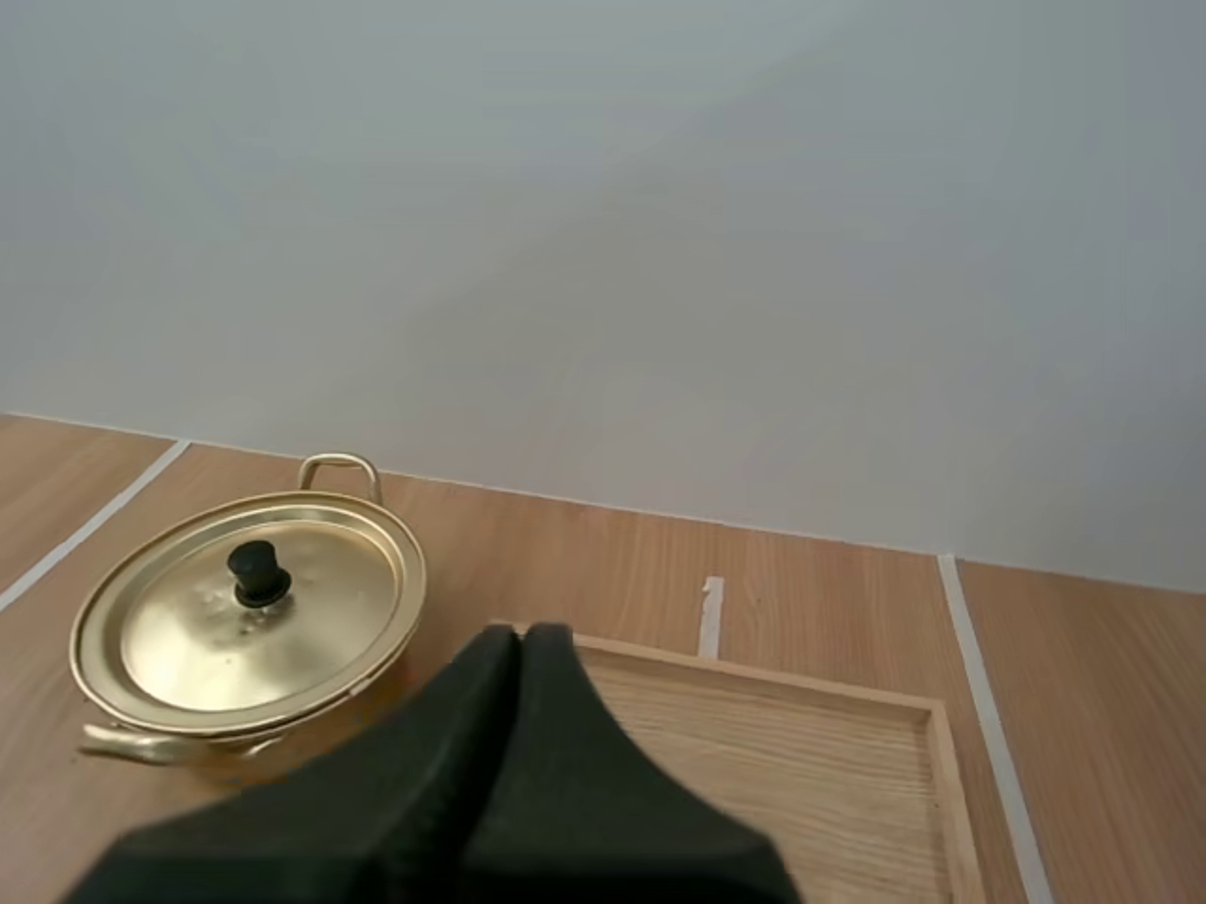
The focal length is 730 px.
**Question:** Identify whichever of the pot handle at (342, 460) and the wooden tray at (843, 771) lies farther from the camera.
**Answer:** Probably the pot handle.

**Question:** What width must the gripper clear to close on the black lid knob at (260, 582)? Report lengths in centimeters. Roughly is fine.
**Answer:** 2 centimeters, roughly.

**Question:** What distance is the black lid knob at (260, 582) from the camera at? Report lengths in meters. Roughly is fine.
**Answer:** I'd estimate 0.36 meters.

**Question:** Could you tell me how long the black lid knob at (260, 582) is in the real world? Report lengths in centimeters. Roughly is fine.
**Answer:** I'd guess 3 centimeters.

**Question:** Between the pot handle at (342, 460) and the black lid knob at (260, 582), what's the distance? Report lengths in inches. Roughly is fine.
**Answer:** I'd say 4 inches.

